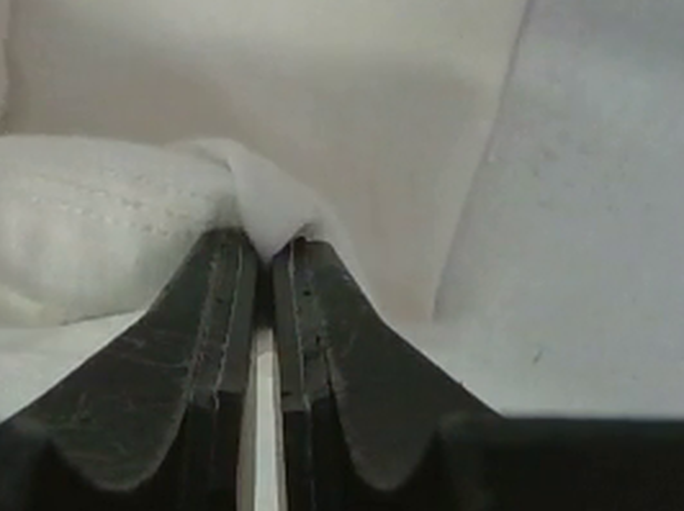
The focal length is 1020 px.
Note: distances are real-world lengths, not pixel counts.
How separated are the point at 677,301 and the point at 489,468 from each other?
0.784ft

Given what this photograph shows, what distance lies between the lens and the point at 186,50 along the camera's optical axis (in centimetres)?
24.4

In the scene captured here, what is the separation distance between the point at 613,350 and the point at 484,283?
0.121 ft

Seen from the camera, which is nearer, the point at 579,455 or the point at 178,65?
the point at 579,455

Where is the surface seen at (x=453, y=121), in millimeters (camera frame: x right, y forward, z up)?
(28, 244, 32)

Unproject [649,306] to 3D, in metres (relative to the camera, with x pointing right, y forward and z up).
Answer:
(0.077, 0.260, -0.012)

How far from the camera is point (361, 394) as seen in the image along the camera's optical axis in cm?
8.5

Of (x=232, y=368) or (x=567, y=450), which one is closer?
(x=567, y=450)

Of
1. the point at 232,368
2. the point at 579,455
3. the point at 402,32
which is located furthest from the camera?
the point at 402,32

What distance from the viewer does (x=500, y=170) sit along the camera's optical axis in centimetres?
24.8

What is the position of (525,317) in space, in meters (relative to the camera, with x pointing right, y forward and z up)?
(0.048, 0.266, -0.015)

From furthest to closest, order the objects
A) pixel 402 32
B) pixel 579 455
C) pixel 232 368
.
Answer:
pixel 402 32, pixel 232 368, pixel 579 455

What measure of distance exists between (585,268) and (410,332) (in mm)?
48

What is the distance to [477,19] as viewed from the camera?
9.11 inches

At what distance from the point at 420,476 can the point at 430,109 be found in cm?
20.6

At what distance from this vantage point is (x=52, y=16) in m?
0.244

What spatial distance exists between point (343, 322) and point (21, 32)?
0.176 meters

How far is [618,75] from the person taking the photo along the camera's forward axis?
23.4 cm

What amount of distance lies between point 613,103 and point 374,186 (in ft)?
0.197

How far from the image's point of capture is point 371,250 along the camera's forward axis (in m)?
0.262

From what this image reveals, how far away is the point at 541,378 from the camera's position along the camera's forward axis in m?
0.274

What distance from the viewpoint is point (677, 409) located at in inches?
10.74
